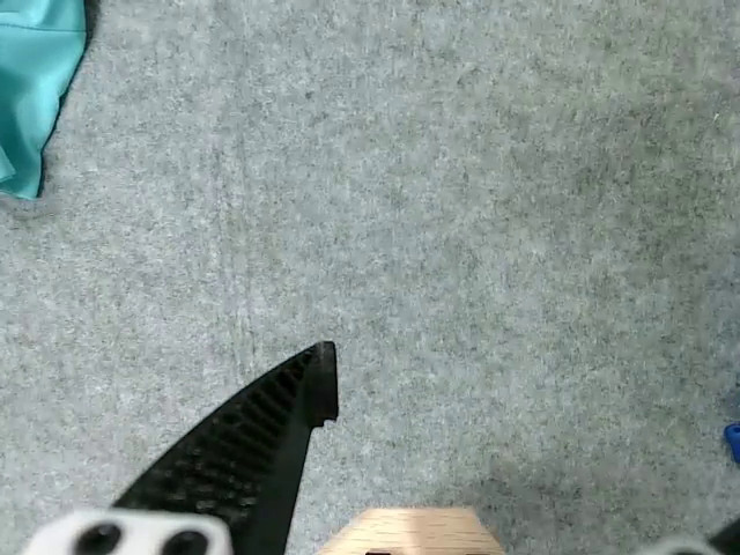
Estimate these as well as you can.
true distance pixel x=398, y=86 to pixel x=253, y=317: 148 mm
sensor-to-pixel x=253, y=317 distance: 294 mm
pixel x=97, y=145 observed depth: 300 mm
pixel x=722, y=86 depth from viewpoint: 260 mm
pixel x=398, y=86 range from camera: 279 mm
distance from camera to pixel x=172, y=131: 294 mm
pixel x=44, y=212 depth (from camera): 306 mm
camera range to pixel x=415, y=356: 284 mm
